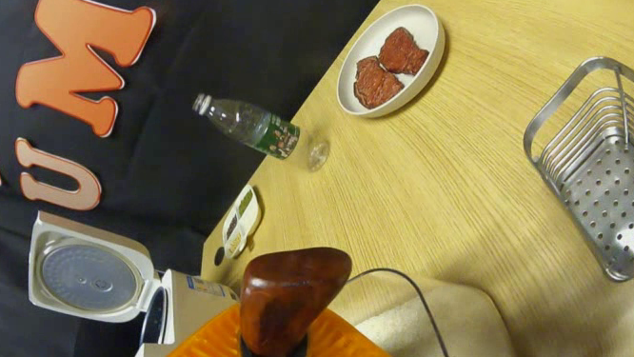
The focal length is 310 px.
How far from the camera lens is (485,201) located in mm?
224

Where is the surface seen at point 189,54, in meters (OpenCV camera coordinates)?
(-0.248, -0.283, 0.530)

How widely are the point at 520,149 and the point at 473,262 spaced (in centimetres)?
10.6

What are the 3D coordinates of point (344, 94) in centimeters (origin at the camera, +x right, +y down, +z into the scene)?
(4.5, -14.5, 45.5)

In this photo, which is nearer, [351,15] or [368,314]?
[368,314]

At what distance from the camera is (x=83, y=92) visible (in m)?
0.514

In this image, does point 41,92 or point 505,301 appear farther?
point 41,92

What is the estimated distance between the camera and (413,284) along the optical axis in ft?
0.766

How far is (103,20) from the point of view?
0.422 m

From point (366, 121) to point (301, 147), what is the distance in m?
0.105

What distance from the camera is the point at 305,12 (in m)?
0.516

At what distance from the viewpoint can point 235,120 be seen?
15.94 inches

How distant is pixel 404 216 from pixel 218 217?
2.273ft

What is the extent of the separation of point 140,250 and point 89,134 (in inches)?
15.80

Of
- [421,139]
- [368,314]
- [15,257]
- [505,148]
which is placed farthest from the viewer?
[15,257]

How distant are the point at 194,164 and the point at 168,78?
10.20 inches

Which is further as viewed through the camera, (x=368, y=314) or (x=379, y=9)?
(x=379, y=9)

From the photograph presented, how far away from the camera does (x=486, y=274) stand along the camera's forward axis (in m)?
0.196

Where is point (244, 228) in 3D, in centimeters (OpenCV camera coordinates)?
(-15.3, 12.2, 63.5)

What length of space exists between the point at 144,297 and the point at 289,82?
0.572 m

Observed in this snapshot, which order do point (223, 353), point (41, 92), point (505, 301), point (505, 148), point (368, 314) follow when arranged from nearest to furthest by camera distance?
point (223, 353)
point (505, 301)
point (505, 148)
point (368, 314)
point (41, 92)

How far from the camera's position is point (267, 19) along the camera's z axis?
0.514 metres

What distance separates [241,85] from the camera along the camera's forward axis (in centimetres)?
60.2
